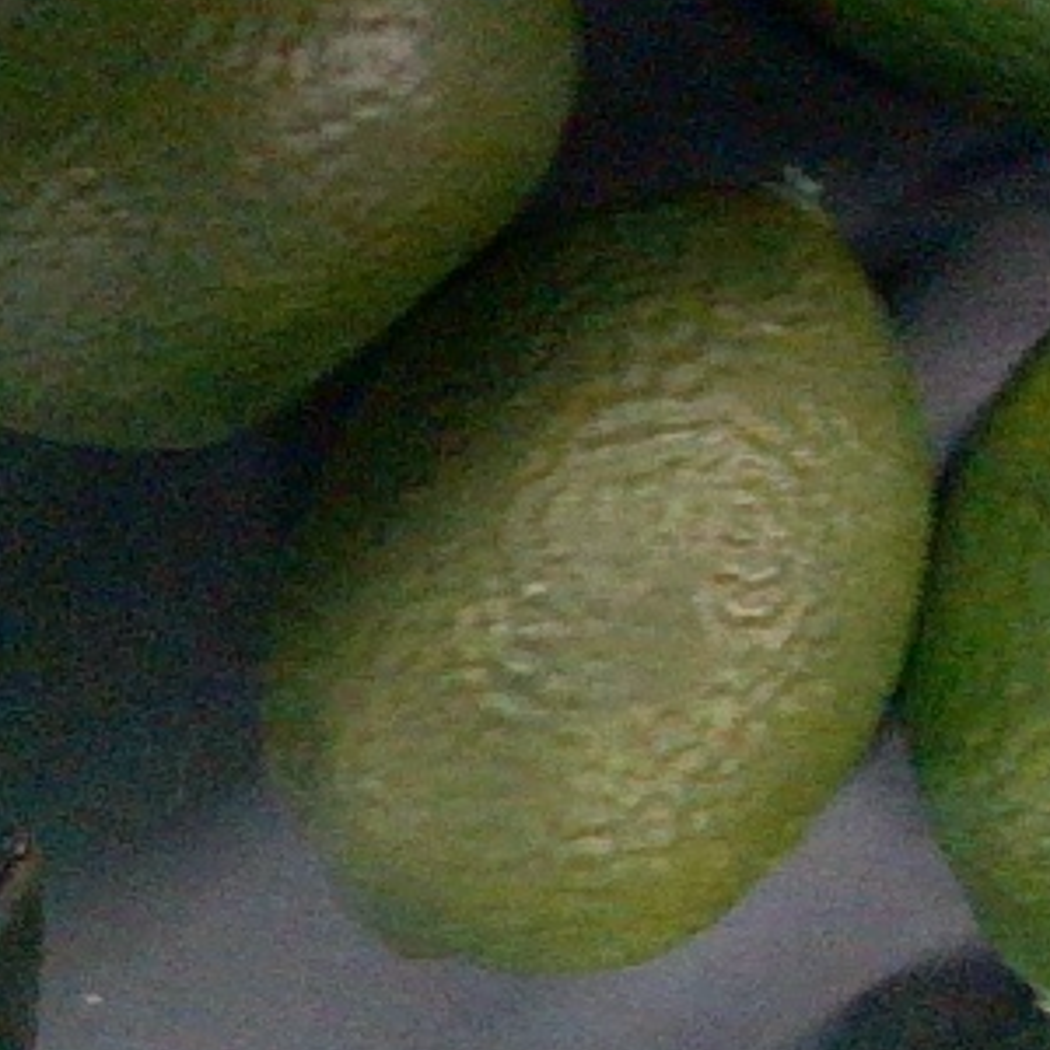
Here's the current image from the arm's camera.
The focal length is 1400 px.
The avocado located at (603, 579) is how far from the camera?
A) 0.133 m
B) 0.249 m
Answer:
A
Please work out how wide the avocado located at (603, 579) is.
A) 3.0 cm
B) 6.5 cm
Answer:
B
